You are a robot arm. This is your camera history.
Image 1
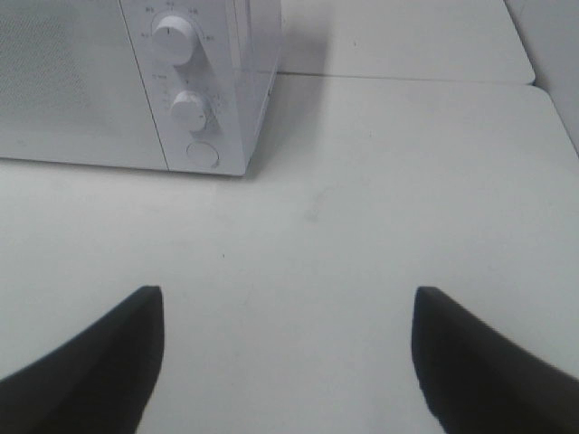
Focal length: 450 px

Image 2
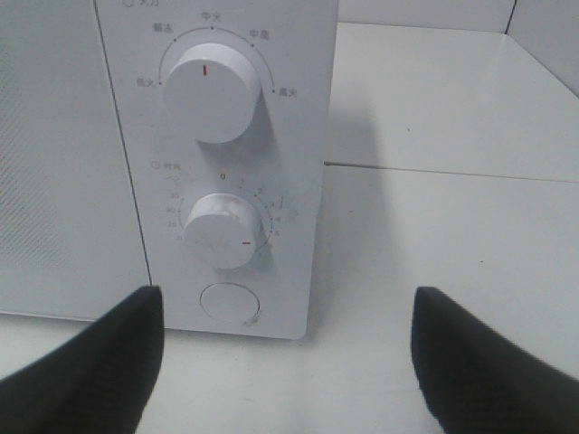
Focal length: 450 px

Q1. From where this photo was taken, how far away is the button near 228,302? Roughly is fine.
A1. about 11 in

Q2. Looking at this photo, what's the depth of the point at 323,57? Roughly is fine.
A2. about 7 in

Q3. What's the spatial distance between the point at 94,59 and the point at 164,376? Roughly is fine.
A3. about 7 in

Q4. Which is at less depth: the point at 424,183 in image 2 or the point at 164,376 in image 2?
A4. the point at 164,376 in image 2

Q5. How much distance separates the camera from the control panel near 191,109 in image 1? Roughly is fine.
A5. about 17 in

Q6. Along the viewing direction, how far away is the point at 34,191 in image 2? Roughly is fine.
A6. about 9 in

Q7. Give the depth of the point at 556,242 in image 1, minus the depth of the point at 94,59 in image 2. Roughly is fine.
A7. 11 in

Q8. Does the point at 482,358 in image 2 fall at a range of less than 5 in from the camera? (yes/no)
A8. yes

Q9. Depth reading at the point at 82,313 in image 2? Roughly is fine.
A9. about 11 in

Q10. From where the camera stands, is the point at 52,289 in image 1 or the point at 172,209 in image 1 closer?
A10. the point at 52,289 in image 1

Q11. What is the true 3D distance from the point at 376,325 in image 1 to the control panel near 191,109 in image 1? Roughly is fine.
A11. about 11 in

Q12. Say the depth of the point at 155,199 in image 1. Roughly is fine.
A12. about 21 in

